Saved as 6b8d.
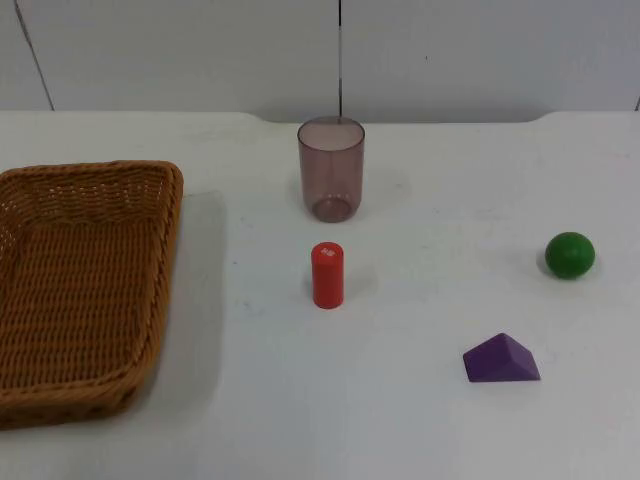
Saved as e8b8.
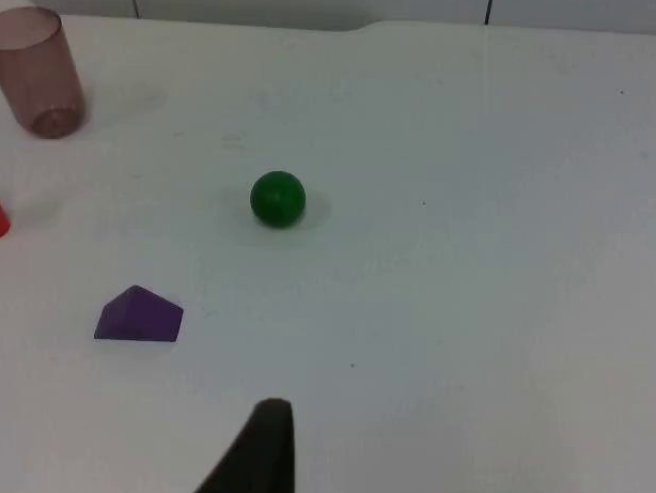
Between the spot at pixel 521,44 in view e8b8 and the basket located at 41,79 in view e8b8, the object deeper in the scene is the spot at pixel 521,44 in view e8b8.
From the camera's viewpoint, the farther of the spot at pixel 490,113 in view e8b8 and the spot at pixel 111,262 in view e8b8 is the spot at pixel 490,113 in view e8b8.
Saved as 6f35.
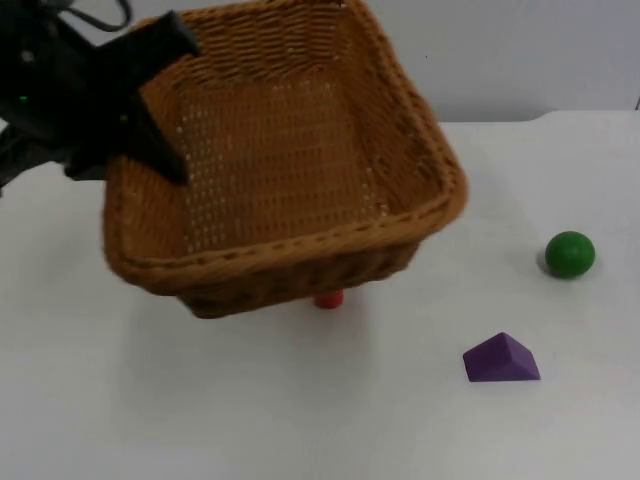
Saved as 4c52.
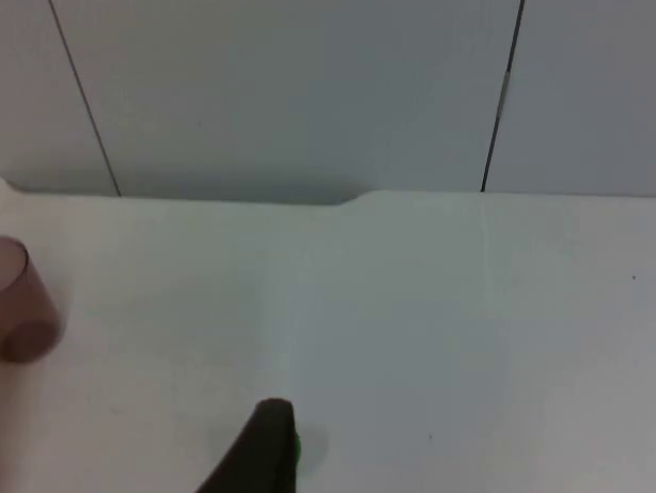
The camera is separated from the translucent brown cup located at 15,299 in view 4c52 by 50 centimeters.
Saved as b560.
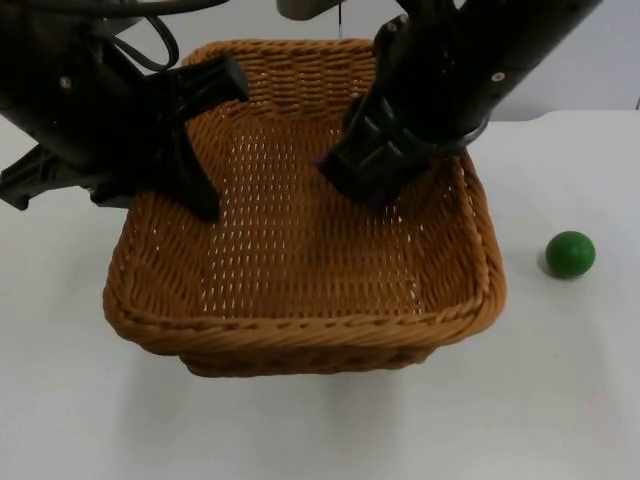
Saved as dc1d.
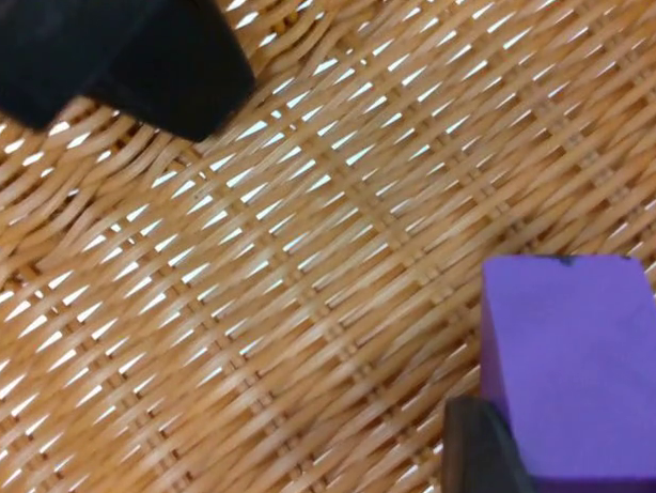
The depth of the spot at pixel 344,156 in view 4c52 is 68 centimeters.
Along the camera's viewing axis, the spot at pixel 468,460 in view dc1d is 9 centimeters out.
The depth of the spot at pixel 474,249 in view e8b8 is 52 centimeters.
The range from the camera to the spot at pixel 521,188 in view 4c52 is 69 centimeters.
